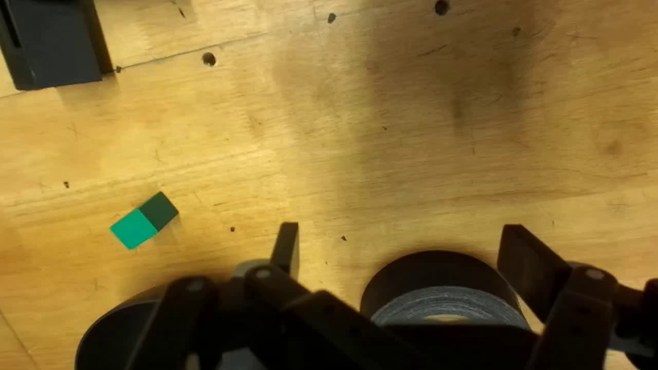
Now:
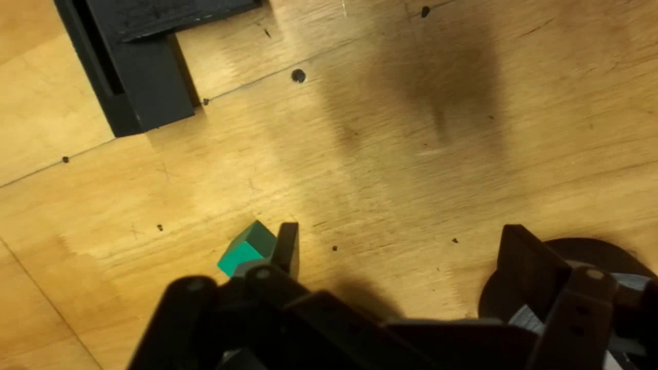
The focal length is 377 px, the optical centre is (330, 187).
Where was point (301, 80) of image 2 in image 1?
[211, 63]
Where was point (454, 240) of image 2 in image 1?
[343, 238]
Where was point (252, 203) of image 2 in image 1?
[157, 174]
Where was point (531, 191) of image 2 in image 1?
[416, 202]
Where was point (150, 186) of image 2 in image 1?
[60, 143]
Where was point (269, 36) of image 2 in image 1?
[183, 16]
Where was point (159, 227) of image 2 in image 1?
[66, 184]
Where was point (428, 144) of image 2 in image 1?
[326, 144]
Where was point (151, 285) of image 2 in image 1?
[56, 239]
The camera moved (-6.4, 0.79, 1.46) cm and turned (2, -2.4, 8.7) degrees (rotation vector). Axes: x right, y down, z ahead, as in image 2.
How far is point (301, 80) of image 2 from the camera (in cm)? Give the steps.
Match in image 1: (211, 63)
Lens distortion: small
Corrected for the turn = (211, 63) rotated by (-2, 2.4, -8.7) degrees = (213, 97)
Parallax in x = 213 − 301 = -88 px
Pixels from centre = 213 − 330 = -117 px
Depth = (focal length × move right − pixels from centre × move ahead) ÷ parallax = (377 × (-6.4) − (-117) × 1.46) ÷ (-88) = (-2412.8 − (-170.82)) ÷ (-88) = -2241.98 ÷ (-88) = 25.5 cm
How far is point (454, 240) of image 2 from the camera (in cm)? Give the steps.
Match in image 1: (343, 238)
Lens distortion: small
Corrected for the turn = (343, 238) rotated by (-2, 2.4, -8.7) degrees = (368, 248)
Parallax in x = 368 − 454 = -86 px
Pixels from centre = 368 − 330 = 38 px
Depth = (focal length × move right − pixels from centre × move ahead) ÷ parallax = (377 × (-6.4) − 38 × 1.46) ÷ (-86) = (-2412.8 − 55.48) ÷ (-86) = -2468.28 ÷ (-86) = 28.7 cm
